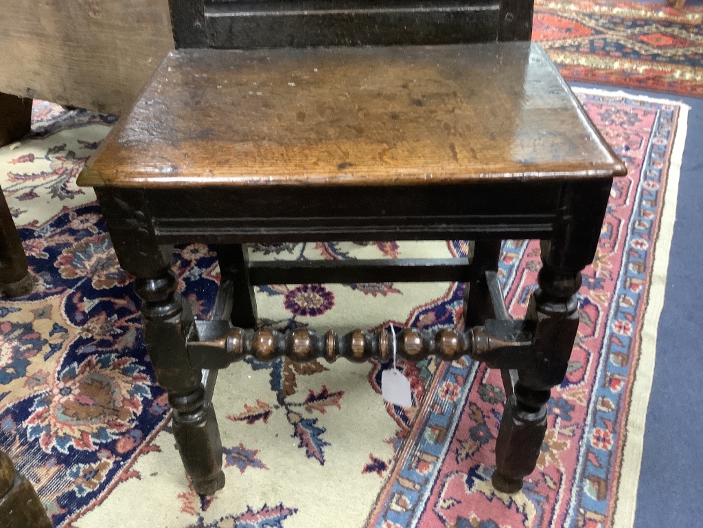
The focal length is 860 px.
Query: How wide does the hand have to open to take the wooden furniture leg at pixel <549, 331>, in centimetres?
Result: 5.0 cm
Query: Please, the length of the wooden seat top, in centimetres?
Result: 44.6 cm
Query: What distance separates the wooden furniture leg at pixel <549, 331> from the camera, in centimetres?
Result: 85.4 cm
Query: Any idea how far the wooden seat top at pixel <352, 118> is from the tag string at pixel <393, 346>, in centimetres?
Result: 23.5 cm
